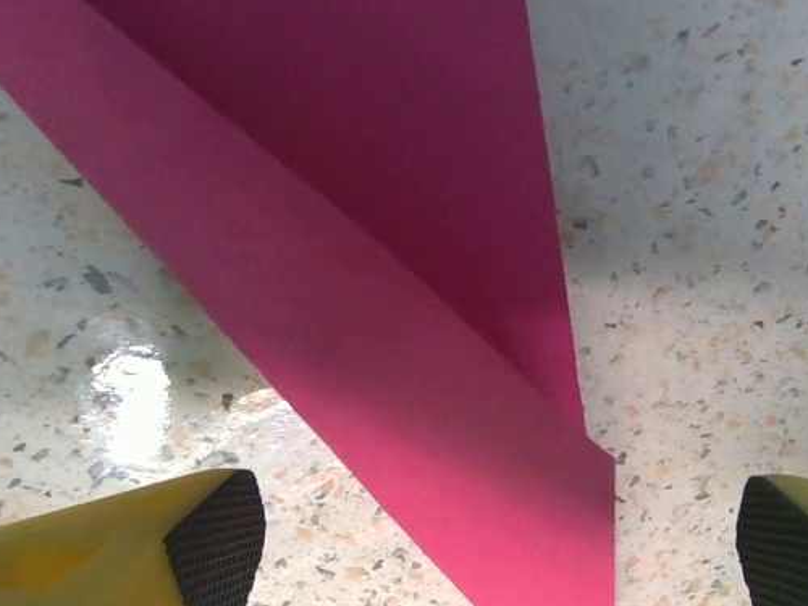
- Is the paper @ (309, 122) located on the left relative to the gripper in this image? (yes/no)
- Yes
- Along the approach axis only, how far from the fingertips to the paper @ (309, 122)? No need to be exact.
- 3 cm
